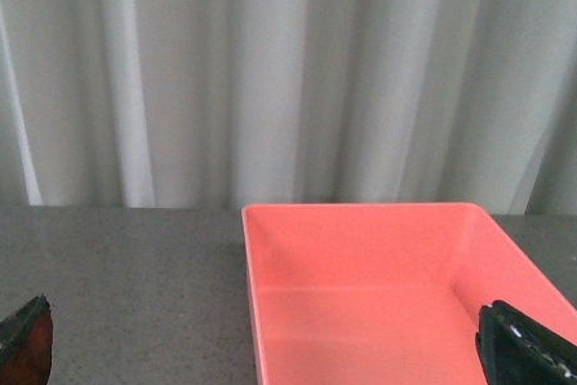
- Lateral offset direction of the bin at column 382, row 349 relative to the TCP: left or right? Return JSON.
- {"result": "right"}
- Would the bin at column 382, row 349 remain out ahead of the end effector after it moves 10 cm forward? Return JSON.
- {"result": true}
